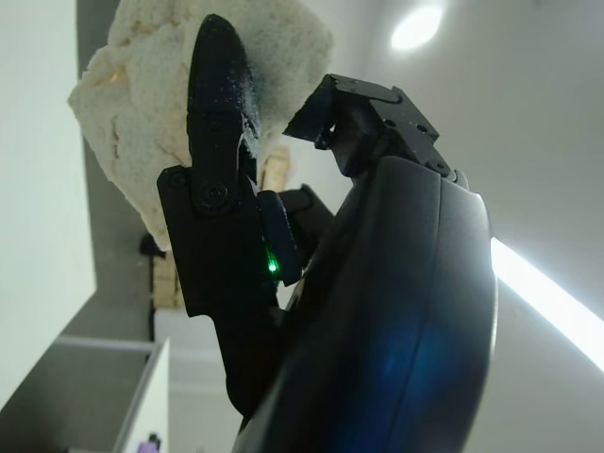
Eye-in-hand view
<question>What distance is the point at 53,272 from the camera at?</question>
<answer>46.8 cm</answer>
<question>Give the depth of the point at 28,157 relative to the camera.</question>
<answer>37.8 cm</answer>
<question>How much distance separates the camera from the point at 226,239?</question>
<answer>7.5 cm</answer>
